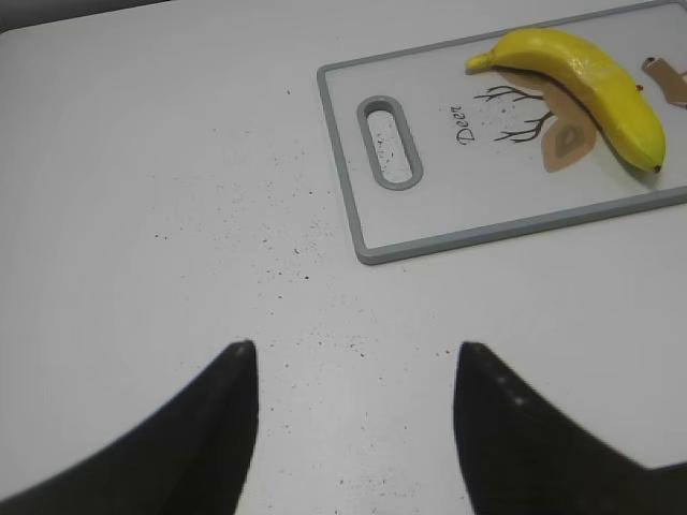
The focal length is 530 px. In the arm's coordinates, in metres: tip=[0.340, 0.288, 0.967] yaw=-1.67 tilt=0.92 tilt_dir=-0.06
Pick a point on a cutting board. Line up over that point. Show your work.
Cutting board: at (430, 243)
Where the gripper would land: (367, 501)
Offset right in the image ≈ 0.048 m
Offset up in the image ≈ 0.169 m
Image right, in the arm's axes = (cos(yaw), sin(yaw)) = (cos(-1.67), sin(-1.67)) = (-0.099, -0.995)
Image up, in the arm's axes = (-sin(yaw), cos(yaw)) = (0.995, -0.099)
Move = offset right × image right + offset up × image up = 0.048 × (-0.099, -0.995) + 0.169 × (0.995, -0.099) = (0.163, -0.064) m
Goal = tip + move = (0.340, 0.288) + (0.163, -0.064) = (0.503, 0.224) m
Length of the move = √(0.163² + (-0.064)²) = 0.175 m
Lined up before moving (within 0.02 m)? 0.175 ≥ 0.02, so no
